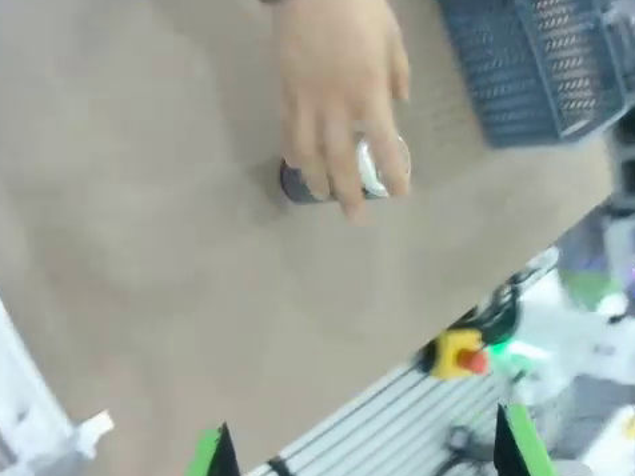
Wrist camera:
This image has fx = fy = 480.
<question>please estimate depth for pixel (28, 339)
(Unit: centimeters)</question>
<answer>36 cm</answer>
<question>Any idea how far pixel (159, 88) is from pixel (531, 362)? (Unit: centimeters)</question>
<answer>75 cm</answer>
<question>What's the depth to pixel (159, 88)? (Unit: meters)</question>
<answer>0.42 m</answer>
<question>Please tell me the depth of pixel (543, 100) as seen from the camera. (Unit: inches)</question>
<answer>20 in</answer>
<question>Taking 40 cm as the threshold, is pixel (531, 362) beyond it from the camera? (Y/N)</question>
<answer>Y</answer>
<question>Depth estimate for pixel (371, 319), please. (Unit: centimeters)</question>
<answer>54 cm</answer>
